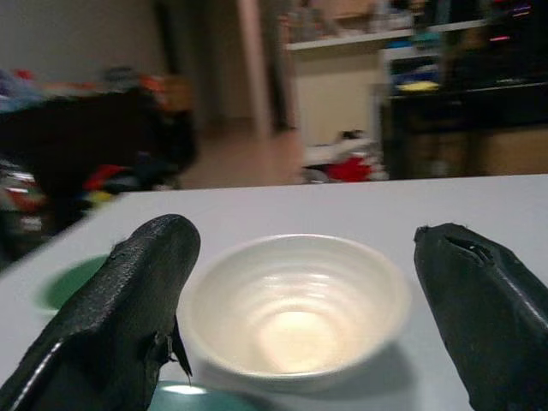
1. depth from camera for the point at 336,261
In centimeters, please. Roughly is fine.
31 cm
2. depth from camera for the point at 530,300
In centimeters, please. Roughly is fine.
6 cm
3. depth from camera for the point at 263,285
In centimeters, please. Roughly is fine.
32 cm
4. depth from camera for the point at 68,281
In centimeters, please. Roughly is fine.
29 cm
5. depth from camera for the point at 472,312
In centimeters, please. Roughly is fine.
7 cm
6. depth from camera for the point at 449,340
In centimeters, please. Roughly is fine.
8 cm
